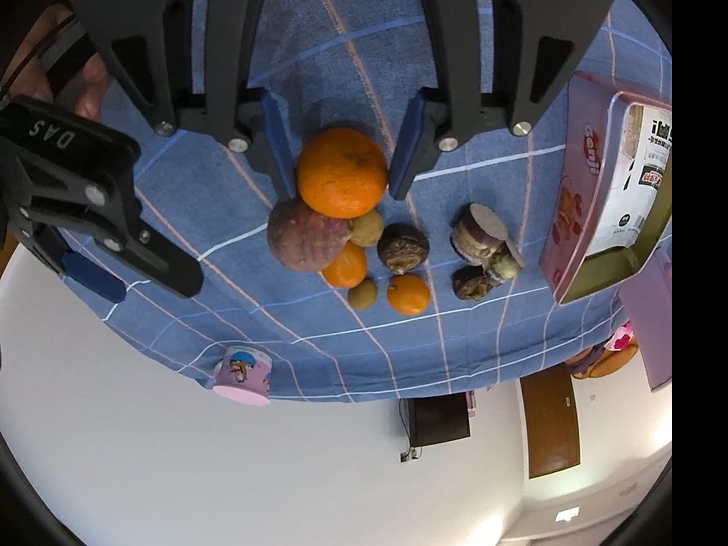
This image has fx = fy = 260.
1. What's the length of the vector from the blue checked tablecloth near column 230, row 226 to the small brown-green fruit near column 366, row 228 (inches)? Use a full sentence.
The small brown-green fruit near column 366, row 228 lies at a distance from the blue checked tablecloth near column 230, row 226 of about 4.1 inches.
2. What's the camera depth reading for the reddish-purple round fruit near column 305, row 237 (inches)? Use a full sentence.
From the lens, the reddish-purple round fruit near column 305, row 237 is about 5.2 inches away.
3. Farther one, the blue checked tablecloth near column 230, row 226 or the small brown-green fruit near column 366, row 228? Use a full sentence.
Measured from the camera, the farther of the blue checked tablecloth near column 230, row 226 and the small brown-green fruit near column 366, row 228 is the blue checked tablecloth.
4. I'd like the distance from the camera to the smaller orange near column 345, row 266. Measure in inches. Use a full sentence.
The smaller orange near column 345, row 266 lies at roughly 6.9 inches from the camera.
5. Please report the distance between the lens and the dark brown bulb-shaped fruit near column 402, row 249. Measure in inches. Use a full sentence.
From the lens, the dark brown bulb-shaped fruit near column 402, row 249 is about 6.7 inches away.
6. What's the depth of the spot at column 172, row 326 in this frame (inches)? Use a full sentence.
In camera coordinates, the spot at column 172, row 326 has a depth of 12.9 inches.
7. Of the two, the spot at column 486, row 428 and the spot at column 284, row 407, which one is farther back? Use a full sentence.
Ranking the spot at column 486, row 428 and the spot at column 284, row 407 by depth, the farther comes out as the spot at column 486, row 428.
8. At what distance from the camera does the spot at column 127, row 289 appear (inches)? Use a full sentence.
From the lens, the spot at column 127, row 289 is about 10.1 inches away.
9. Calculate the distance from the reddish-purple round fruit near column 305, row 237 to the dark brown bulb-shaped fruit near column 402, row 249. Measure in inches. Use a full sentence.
Between the reddish-purple round fruit near column 305, row 237 and the dark brown bulb-shaped fruit near column 402, row 249, the distance is 2.8 inches.
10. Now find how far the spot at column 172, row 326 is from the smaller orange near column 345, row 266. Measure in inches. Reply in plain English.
Straight-line distance, the smaller orange near column 345, row 266 to the spot at column 172, row 326: 12.8 inches.
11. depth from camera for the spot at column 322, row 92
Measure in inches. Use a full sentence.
The spot at column 322, row 92 has a depth from the camera of 4.3 inches.
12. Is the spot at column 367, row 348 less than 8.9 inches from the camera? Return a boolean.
False
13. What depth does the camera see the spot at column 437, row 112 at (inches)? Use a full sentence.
The spot at column 437, row 112 lies at roughly 2.6 inches from the camera.
